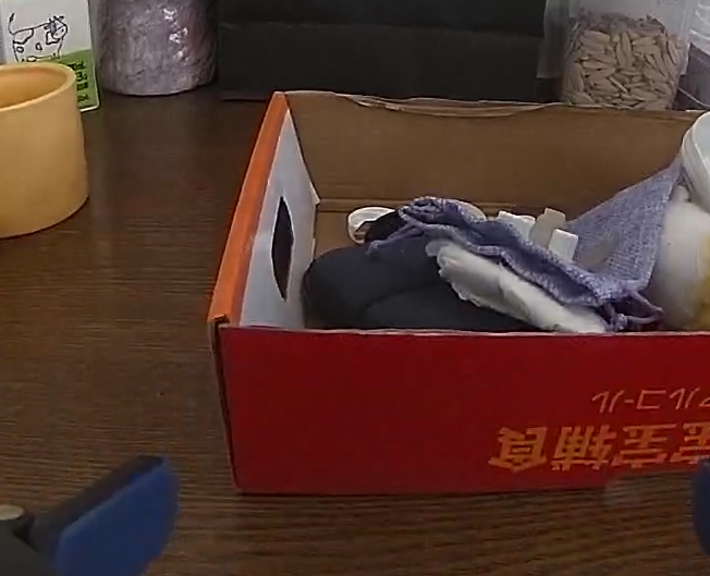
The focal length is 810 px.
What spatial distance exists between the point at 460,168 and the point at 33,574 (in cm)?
39.4

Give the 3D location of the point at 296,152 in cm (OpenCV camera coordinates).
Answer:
(-3.2, -7.2, 43.2)

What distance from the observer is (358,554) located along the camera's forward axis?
25.5cm

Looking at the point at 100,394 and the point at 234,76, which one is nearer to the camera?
the point at 100,394

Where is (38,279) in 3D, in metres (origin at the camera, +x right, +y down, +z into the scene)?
(-0.164, -0.004, 0.400)

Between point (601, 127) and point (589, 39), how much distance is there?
7.75 inches

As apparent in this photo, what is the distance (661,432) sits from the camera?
0.259 meters

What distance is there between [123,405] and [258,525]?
0.086 m

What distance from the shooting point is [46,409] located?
31.5 cm

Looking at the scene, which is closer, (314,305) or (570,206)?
(314,305)

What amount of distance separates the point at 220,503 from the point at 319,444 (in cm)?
4.5

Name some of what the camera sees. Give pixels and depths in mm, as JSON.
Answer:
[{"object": "red cardboard box", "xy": [614, 406], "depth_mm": 251}]

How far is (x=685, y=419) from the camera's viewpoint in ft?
0.839

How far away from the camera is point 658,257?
1.018 ft

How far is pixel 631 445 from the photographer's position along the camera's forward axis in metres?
0.263

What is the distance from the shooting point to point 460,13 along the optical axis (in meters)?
0.600

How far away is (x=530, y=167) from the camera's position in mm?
450

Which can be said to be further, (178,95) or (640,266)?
(178,95)
